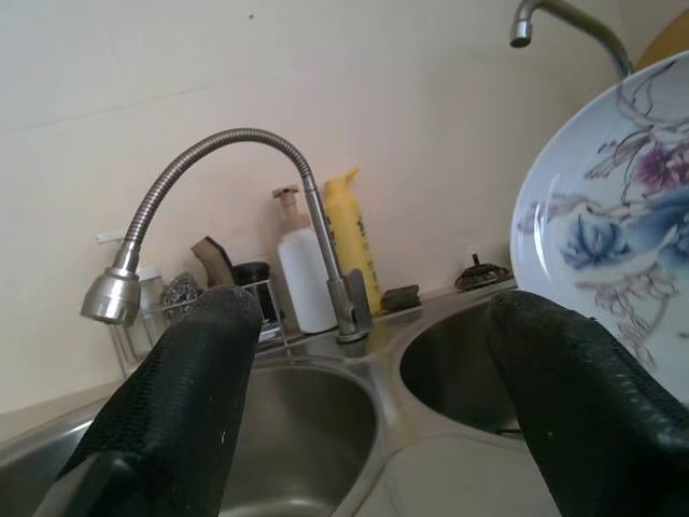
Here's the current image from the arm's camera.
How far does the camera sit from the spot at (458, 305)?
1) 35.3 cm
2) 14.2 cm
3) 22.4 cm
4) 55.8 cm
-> 4
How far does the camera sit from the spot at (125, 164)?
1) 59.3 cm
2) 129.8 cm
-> 1
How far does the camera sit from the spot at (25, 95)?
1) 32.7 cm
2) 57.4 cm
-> 2
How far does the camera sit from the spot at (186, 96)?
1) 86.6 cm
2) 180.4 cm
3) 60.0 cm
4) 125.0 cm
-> 3
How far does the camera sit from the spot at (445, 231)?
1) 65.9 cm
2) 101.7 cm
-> 1
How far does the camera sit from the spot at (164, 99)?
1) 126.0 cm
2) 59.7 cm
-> 2
